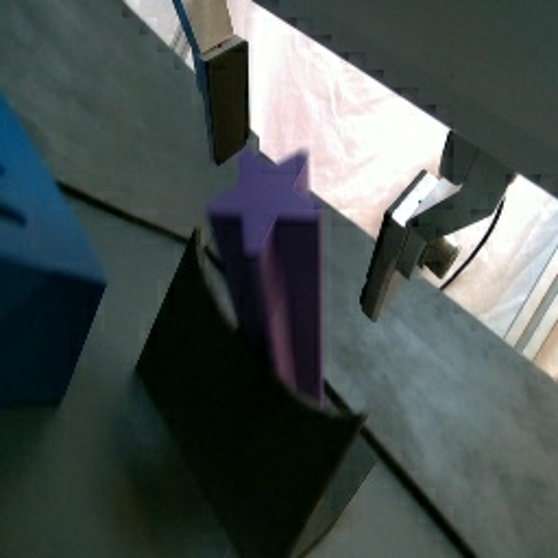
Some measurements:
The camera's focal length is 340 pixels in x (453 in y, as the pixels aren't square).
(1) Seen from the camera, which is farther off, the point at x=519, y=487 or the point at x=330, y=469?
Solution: Depth comparison of the point at x=519, y=487 and the point at x=330, y=469: the farther is the point at x=519, y=487.
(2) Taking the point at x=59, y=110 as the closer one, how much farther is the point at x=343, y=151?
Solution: The distance from the camera to the point at x=343, y=151 exceeds that to the point at x=59, y=110 by 323 millimeters.
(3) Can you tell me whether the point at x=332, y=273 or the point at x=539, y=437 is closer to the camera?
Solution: Of the point at x=332, y=273 and the point at x=539, y=437, the one in front from the camera's view is the point at x=539, y=437.
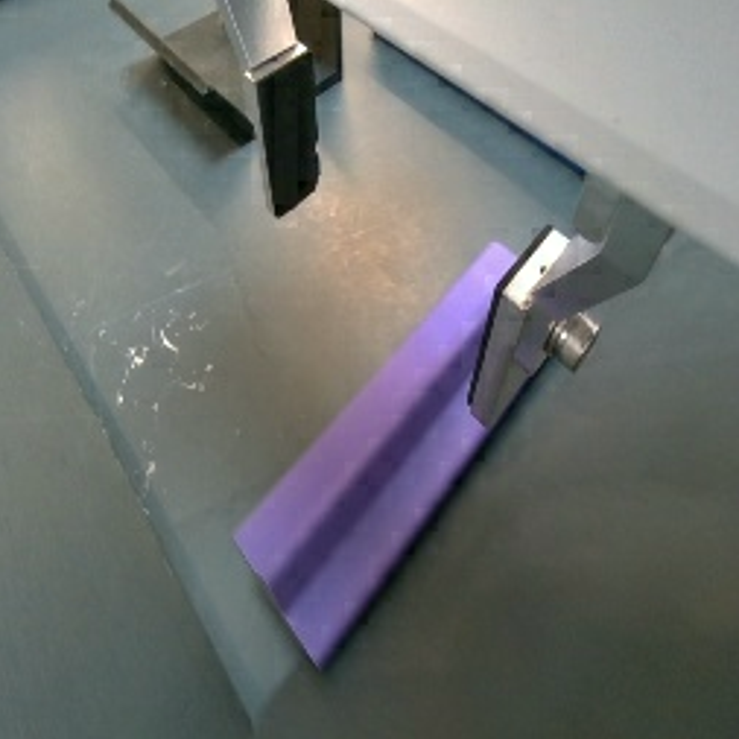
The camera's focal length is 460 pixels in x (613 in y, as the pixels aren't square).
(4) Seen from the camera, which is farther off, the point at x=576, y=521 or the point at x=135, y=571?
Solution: Depth comparison of the point at x=576, y=521 and the point at x=135, y=571: the farther is the point at x=135, y=571.
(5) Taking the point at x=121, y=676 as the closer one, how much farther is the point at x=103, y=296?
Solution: The distance from the camera to the point at x=103, y=296 exceeds that to the point at x=121, y=676 by 105 millimeters.
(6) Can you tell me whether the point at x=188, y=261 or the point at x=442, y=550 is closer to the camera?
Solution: Of the point at x=188, y=261 and the point at x=442, y=550, the one in front from the camera's view is the point at x=442, y=550.
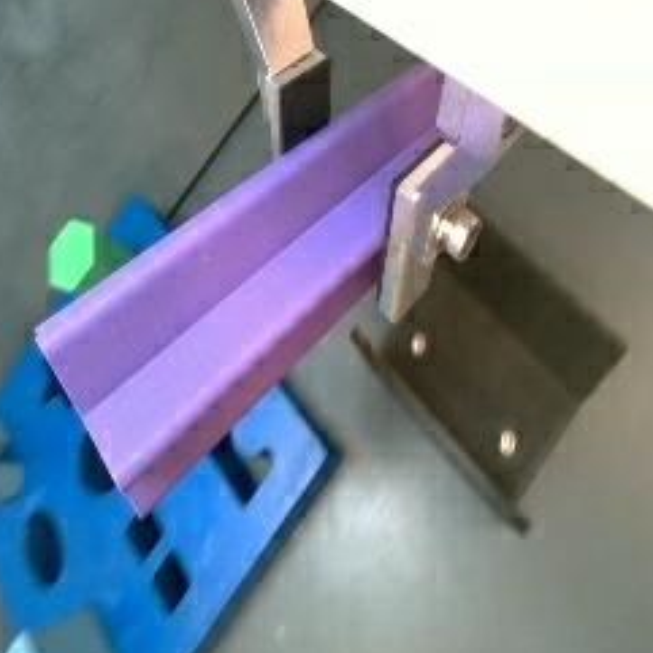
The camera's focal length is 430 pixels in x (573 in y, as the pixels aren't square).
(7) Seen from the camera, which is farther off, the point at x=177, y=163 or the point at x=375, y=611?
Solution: Depth comparison of the point at x=177, y=163 and the point at x=375, y=611: the farther is the point at x=177, y=163.
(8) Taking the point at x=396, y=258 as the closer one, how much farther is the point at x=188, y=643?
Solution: The distance from the camera to the point at x=188, y=643 exceeds that to the point at x=396, y=258 by 145 millimeters.
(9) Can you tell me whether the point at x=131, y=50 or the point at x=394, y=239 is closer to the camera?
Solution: Of the point at x=131, y=50 and the point at x=394, y=239, the one in front from the camera's view is the point at x=394, y=239.
